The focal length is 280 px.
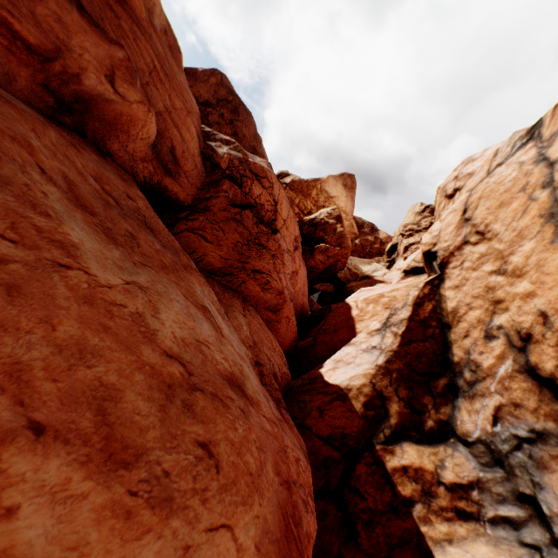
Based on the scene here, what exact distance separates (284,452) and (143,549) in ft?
11.6

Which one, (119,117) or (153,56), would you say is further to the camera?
(153,56)

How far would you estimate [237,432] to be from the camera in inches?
211

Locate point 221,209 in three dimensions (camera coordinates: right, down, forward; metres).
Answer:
(-3.79, -4.53, 18.23)

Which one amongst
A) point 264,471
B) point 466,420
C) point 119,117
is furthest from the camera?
point 119,117

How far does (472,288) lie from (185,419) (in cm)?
1205

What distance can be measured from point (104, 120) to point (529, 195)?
16510 mm

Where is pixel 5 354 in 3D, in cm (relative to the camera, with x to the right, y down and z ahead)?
(-351, 97, 358)

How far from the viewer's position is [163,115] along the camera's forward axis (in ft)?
51.0

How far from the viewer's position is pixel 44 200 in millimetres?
5562

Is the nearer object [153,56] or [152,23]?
[153,56]

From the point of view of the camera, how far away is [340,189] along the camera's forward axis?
56.8m

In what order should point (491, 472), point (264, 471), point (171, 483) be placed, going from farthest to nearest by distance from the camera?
point (491, 472) > point (264, 471) > point (171, 483)

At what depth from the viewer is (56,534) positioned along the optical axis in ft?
10.9

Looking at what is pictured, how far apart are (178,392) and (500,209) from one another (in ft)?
43.9

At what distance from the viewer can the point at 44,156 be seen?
6668 millimetres

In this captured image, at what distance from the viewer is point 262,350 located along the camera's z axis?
11.1 meters

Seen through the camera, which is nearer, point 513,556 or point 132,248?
point 132,248

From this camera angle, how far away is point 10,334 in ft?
12.1

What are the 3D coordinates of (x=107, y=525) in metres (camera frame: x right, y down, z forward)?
(-2.18, 3.14, 3.56)

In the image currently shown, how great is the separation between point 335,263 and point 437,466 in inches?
1390

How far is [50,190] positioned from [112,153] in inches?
273

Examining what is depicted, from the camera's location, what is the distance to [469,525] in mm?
8781
